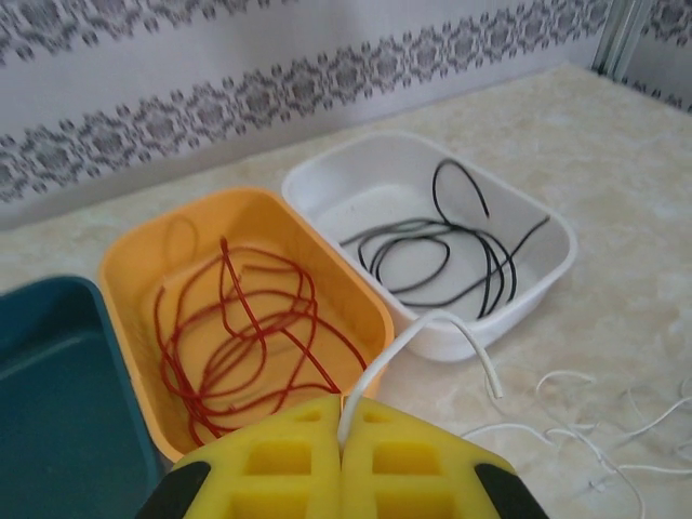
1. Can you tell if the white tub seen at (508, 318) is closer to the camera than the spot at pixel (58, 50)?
Yes
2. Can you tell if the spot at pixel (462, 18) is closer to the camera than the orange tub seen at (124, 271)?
No
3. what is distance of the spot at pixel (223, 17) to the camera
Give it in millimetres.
448 millimetres.
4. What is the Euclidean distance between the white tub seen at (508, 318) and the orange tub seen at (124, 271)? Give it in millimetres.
It's about 313 millimetres.
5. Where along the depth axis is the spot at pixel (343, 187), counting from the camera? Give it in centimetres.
Somewhere near 46.0 centimetres.
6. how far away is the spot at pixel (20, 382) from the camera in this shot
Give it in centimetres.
It's roughly 34.5 centimetres from the lens.
